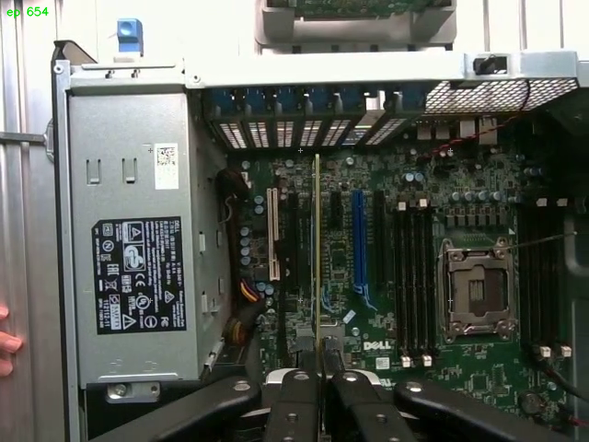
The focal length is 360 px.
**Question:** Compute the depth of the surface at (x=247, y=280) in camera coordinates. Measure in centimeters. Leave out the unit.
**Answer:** 32.6

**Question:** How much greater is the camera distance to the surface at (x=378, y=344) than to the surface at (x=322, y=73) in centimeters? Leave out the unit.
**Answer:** 15.2

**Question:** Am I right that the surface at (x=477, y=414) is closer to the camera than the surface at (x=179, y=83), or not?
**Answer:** Yes.

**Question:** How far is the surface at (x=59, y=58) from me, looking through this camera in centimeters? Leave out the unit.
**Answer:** 19.8

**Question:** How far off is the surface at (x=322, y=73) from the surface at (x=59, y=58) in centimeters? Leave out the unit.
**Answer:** 14.6

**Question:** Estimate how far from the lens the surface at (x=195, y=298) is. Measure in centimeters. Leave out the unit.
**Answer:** 20.7

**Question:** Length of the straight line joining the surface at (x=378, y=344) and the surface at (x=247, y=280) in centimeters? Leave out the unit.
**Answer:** 14.4

